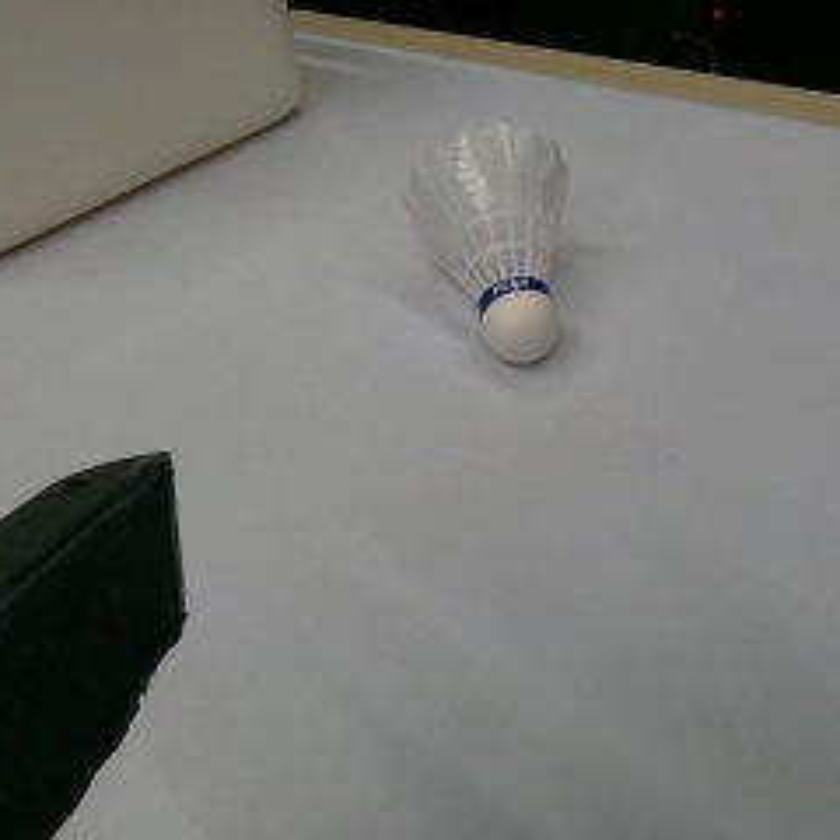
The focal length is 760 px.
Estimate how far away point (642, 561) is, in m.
0.191
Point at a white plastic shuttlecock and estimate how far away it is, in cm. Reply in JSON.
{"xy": [488, 183], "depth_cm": 25.9}
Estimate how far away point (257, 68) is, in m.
0.408
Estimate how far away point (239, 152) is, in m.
0.416
